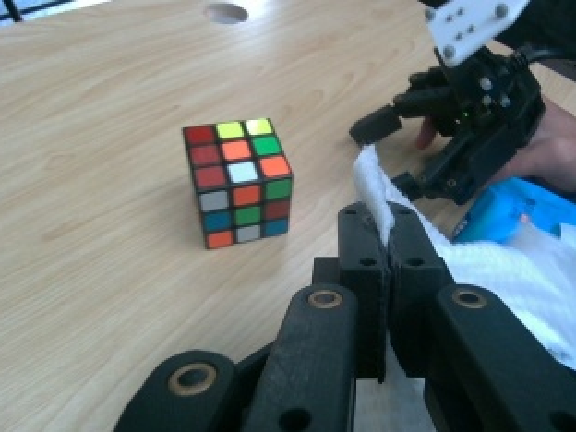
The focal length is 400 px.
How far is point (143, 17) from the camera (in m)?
0.419
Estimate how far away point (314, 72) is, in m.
0.406
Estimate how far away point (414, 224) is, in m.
0.097
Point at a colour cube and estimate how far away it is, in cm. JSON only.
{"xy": [239, 167], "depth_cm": 23.3}
